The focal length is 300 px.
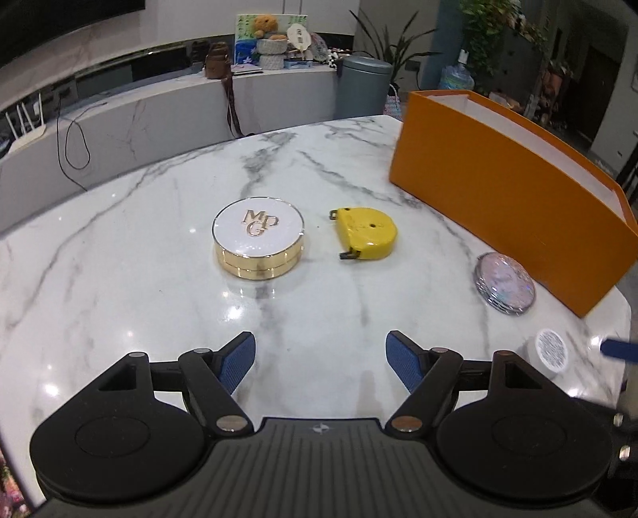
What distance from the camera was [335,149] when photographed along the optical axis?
15.75 inches

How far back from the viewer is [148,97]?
897 millimetres

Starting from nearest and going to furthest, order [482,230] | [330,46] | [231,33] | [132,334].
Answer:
1. [132,334]
2. [482,230]
3. [231,33]
4. [330,46]

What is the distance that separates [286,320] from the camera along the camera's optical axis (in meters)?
0.212

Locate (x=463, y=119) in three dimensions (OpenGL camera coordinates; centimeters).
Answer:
(14.1, 14.4, -24.3)

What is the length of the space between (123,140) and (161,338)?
1174 millimetres

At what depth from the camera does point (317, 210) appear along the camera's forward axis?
30.0 centimetres

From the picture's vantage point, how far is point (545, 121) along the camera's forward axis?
2766mm

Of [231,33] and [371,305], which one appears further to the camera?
[231,33]

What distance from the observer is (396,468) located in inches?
1.71

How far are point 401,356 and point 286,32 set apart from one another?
5.310 ft

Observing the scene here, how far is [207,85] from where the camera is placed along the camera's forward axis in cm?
101.5

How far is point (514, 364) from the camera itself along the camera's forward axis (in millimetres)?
78

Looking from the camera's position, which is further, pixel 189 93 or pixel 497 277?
pixel 189 93

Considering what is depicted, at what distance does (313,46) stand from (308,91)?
0.319 m

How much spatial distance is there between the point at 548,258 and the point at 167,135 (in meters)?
1.325

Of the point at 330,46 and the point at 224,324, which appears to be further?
the point at 330,46

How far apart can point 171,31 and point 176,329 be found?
1448mm

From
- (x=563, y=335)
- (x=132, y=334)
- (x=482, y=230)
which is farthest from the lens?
(x=482, y=230)

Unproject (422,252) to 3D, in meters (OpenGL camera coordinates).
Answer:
(0.099, 0.013, -0.275)

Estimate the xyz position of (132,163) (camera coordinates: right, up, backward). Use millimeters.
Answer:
(-803, 440, -1042)

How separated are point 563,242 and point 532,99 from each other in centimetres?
373.6

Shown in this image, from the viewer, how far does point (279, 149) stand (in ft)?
1.265
